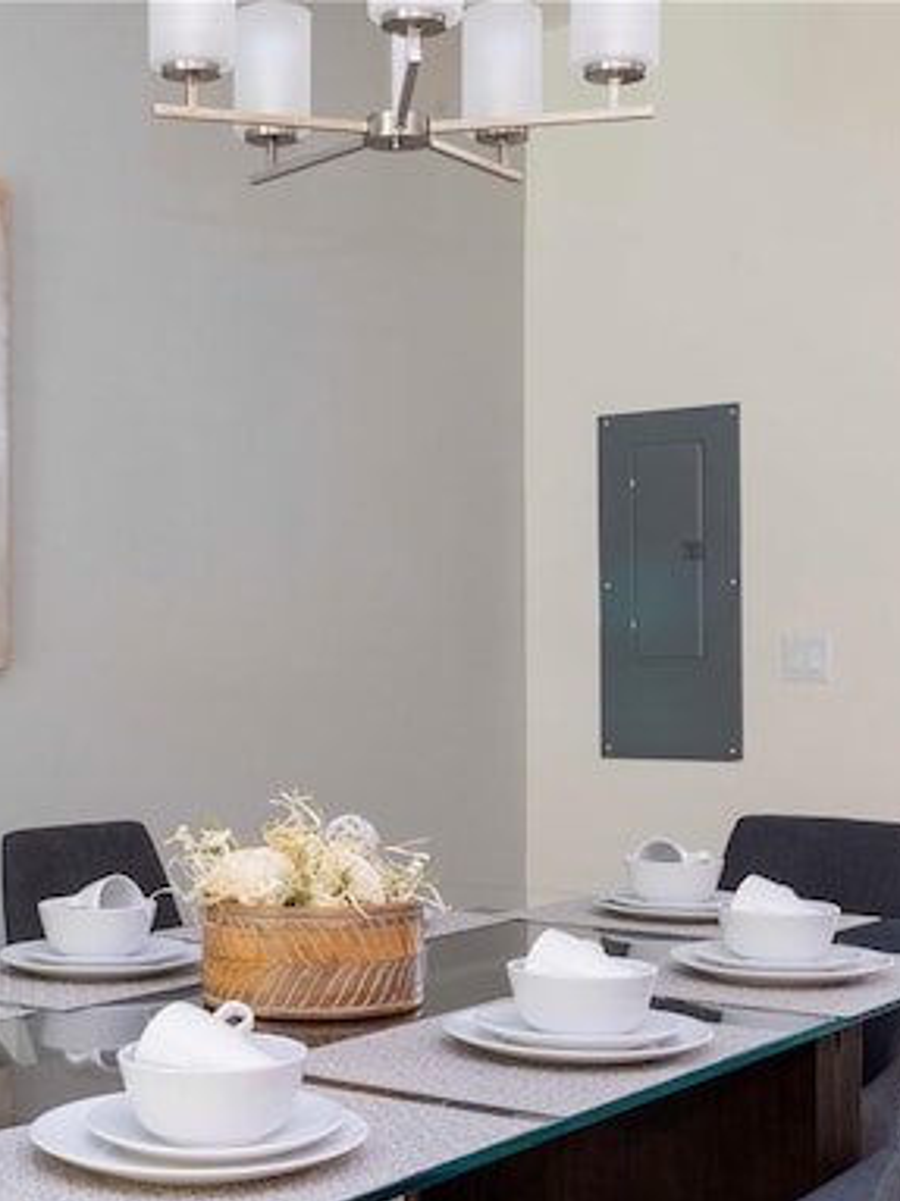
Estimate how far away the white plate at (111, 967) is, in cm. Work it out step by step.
Edge pixels: (0, 963), (199, 954)
Real size ≈ 25.5 cm
Size in pixels = √((199 − 0)² + (963 − 954)²) = 199 px
Focal length ≈ 1920 px
Depth = focal length × real size / size in pixels = 1920 × 25.5 / 199 = 246.0 cm
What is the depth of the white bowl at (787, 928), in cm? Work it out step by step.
Edge pixels: (720, 926), (839, 925)
Real size ≈ 14.8 cm
Size in pixels = √((839 − 720)² + (926 − 925)²) = 119 px
Depth = focal length × real size / size in pixels = 1920 × 14.8 / 119 = 238.8 cm
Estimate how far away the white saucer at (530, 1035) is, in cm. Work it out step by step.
Edge pixels: (456, 1024), (675, 1035)
Real size ≈ 22.3 cm
Size in pixels = √((675 − 456)² + (1035 − 1024)²) = 219 px
Depth = focal length × real size / size in pixels = 1920 × 22.3 / 219 = 195.5 cm
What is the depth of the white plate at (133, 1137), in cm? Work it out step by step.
Edge pixels: (85, 1126), (346, 1124)
Real size ≈ 21.1 cm
Size in pixels = √((346 − 85)² + (1126 − 1124)²) = 261 px
Depth = focal length × real size / size in pixels = 1920 × 21.1 / 261 = 155.2 cm
